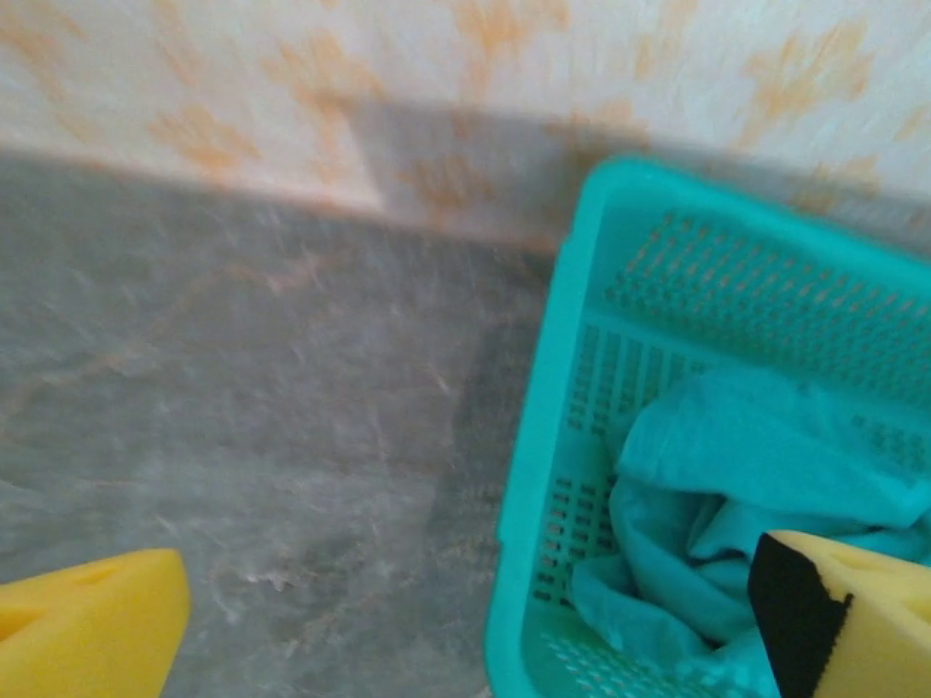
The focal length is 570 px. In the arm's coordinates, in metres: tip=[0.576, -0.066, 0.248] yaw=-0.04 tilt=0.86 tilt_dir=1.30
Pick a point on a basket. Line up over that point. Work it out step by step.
Basket: at (684, 277)
Spot straight below the gripper: (361, 572)
Offset right in the picture ≈ 0.177 m
Offset up in the picture ≈ 0.163 m
Picture right, in the arm's axes = (cos(yaw), sin(yaw)) = (cos(-0.04), sin(-0.04)) = (0.999, -0.040)
Picture up, in the arm's axes = (-sin(yaw), cos(yaw)) = (0.040, 0.999)
Move = offset right × picture right + offset up × picture up = 0.177 × (0.999, -0.040) + 0.163 × (0.040, 0.999) = (0.183, 0.156) m
New position = tip + move = (0.576, -0.066) + (0.183, 0.156) = (0.759, 0.090) m
Distance to move = √(0.183² + 0.156²) = 0.240 m
Lined up before the move (within 0.02 m)? 0.240 ≥ 0.02, so no
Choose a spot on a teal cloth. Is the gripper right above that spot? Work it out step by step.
Teal cloth: at (742, 454)
Spot straight below the gripper: (361, 572)
Offset right in the picture ≈ 0.163 m
Offset up in the picture ≈ 0.050 m
Picture right, in the arm's axes = (cos(yaw), sin(yaw)) = (cos(-0.04), sin(-0.04)) = (0.999, -0.040)
Picture up, in the arm's axes = (-sin(yaw), cos(yaw)) = (0.040, 0.999)
Move = offset right × picture right + offset up × picture up = 0.163 × (0.999, -0.040) + 0.050 × (0.040, 0.999) = (0.165, 0.043) m
New position = tip + move = (0.576, -0.066) + (0.165, 0.043) = (0.741, -0.023) m
Distance to move = √(0.165² + 0.043²) = 0.171 m
Lined up (within 0.02 m)? 0.171 ≥ 0.02, so no
